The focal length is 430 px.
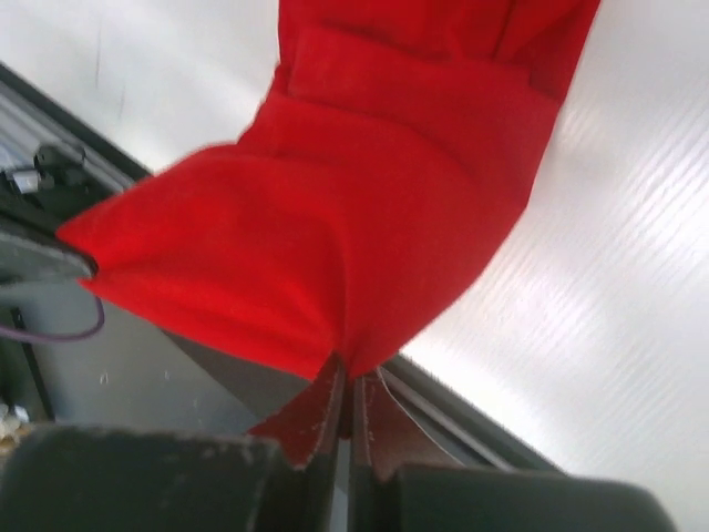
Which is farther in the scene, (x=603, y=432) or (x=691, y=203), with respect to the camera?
(x=603, y=432)

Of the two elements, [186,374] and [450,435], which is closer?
[450,435]

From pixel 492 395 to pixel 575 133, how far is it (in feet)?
0.664

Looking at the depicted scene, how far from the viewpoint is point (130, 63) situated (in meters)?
0.358

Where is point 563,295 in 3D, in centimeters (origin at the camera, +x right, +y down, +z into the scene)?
(14.0, 0.8, 29.3)

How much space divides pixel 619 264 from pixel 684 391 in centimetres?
9.9

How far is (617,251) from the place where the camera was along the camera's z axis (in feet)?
0.882

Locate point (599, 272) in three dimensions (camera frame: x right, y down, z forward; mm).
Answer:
(157, -8, 278)

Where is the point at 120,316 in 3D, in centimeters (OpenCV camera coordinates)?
(-28.0, 3.8, 50.6)

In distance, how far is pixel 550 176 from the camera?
268 mm

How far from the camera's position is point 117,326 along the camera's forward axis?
517 mm

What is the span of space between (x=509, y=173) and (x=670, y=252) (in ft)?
0.365

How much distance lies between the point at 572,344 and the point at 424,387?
0.402ft

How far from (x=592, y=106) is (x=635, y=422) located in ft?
0.723

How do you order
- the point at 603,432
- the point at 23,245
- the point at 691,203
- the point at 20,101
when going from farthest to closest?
the point at 20,101, the point at 603,432, the point at 691,203, the point at 23,245

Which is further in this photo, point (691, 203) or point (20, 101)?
point (20, 101)

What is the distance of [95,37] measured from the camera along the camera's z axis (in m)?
0.361

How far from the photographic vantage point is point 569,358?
0.309 meters

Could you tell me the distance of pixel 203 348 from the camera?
1.526 ft

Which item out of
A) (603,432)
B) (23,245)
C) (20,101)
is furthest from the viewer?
(20,101)

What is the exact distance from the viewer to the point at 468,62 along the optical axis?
23.2 centimetres

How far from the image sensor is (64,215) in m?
0.418

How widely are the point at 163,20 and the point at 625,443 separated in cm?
47.7
